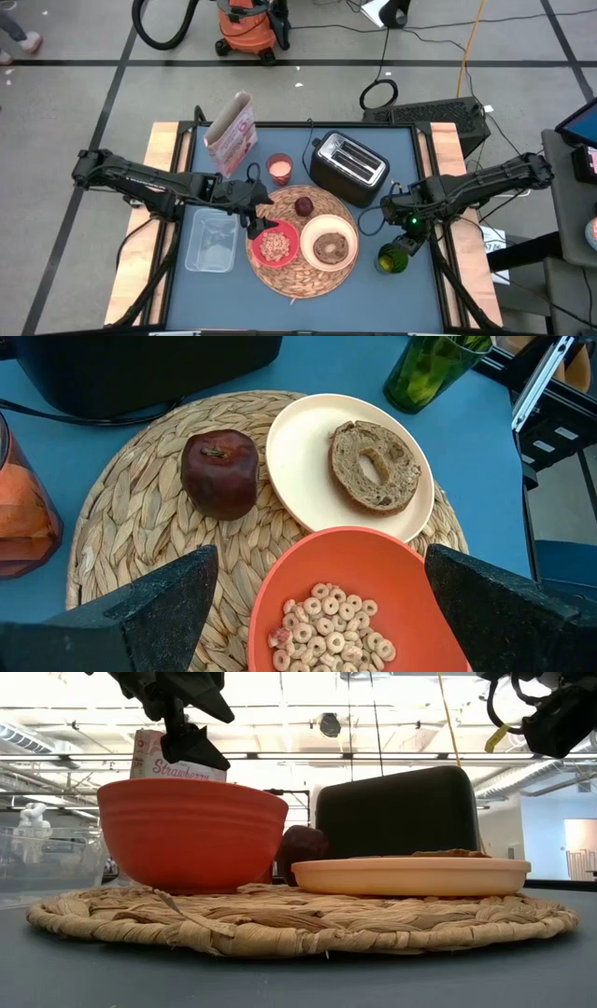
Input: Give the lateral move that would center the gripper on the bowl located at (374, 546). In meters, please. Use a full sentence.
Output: With respect to the gripper tips, the lateral displacement of the bowl located at (374, 546) is 0.044 metres to the right.
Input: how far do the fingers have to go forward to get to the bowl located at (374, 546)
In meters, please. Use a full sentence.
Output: The approach-axis offset between the TCP and the bowl located at (374, 546) is 0.105 metres.
